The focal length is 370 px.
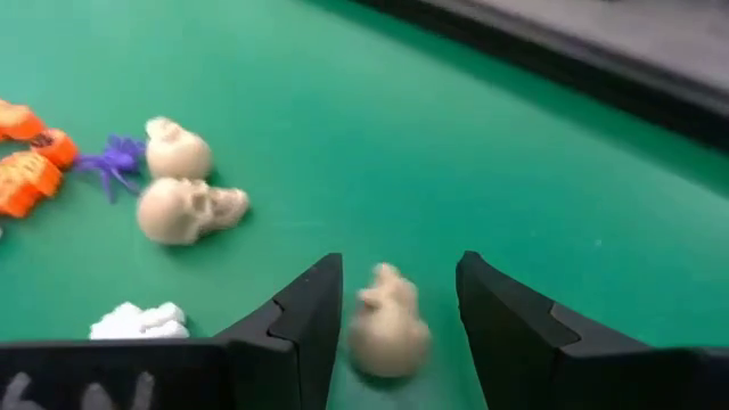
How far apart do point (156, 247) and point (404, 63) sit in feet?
0.443

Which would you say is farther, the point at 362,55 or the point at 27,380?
the point at 362,55

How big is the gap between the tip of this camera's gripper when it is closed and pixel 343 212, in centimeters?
3.4

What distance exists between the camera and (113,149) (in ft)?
0.477

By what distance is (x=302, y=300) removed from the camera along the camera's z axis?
0.074 m

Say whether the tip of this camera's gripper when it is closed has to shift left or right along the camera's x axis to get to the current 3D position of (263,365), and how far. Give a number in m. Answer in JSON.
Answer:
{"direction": "left", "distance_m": 0.024}

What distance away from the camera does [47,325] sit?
4.33 inches

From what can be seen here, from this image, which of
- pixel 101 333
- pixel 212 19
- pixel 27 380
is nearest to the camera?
pixel 27 380

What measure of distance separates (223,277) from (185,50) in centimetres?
12.9

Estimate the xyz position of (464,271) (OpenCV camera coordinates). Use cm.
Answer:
(2.6, 1.7, 9.8)

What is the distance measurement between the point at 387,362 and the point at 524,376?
0.038 metres

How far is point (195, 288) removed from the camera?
11.7 cm

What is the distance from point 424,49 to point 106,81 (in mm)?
153

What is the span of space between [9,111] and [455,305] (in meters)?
0.183

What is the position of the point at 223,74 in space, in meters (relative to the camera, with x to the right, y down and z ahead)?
(-0.067, -0.062, 0.174)

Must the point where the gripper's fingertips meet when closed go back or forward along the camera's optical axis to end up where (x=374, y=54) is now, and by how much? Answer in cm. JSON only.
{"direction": "forward", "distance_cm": 7.5}

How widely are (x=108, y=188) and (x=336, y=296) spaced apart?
0.330 feet

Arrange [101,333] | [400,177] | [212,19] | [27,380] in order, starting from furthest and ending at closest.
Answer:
[212,19]
[400,177]
[101,333]
[27,380]

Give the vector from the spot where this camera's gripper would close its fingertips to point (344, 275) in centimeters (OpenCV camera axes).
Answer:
(-1.7, 0.4, 1.1)

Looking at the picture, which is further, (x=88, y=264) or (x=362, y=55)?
(x=362, y=55)

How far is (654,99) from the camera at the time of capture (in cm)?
16.0

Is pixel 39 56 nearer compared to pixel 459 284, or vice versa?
pixel 459 284

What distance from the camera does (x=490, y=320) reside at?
83 mm

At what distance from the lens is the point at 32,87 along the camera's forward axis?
167mm

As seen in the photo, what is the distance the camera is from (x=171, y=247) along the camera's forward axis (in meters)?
0.124

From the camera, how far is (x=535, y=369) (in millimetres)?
66

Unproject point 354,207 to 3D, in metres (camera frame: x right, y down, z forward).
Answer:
(-0.004, 0.001, 0.134)
